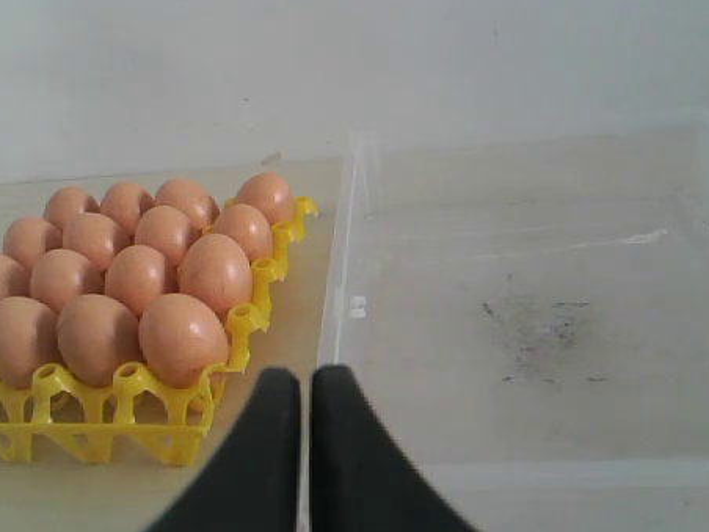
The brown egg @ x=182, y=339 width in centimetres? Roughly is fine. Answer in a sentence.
It measures about 4 centimeters.
